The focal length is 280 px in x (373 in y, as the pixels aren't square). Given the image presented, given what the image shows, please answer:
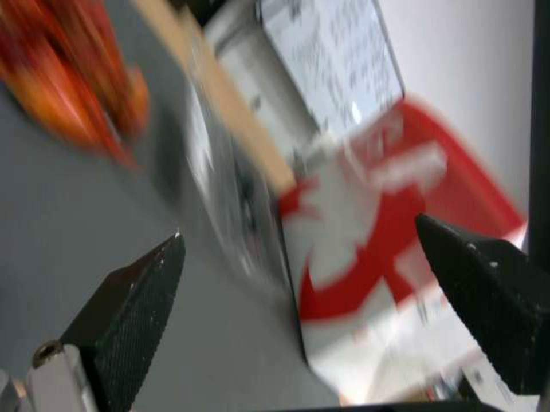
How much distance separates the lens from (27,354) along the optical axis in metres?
0.128

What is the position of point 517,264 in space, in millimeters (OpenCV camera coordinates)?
(70, 12, 79)

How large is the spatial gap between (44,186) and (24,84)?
2.12 inches

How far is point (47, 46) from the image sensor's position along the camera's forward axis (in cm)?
20.0

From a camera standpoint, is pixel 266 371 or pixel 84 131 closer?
pixel 84 131

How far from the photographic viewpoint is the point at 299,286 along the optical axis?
46.5cm

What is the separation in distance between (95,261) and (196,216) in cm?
13.5

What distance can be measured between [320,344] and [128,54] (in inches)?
15.16

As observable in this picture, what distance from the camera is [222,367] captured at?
0.776 feet

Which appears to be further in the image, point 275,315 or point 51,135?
point 275,315

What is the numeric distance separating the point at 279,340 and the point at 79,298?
0.238m

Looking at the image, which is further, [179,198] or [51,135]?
[179,198]

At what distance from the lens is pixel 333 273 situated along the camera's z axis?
1.427ft

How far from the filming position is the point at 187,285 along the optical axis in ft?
0.805

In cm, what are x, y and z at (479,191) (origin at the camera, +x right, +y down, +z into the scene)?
(26.3, -1.8, 35.1)

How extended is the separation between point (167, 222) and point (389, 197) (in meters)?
0.327

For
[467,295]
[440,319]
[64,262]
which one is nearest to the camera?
[467,295]

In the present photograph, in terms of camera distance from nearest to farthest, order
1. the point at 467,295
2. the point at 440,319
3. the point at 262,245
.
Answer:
1. the point at 467,295
2. the point at 440,319
3. the point at 262,245

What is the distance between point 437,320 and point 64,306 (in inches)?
15.25

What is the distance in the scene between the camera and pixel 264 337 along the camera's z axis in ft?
1.051

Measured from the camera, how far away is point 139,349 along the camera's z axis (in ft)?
0.268

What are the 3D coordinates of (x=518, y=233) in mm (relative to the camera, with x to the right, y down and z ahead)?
(277, 19, 310)

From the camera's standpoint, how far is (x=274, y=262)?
453mm
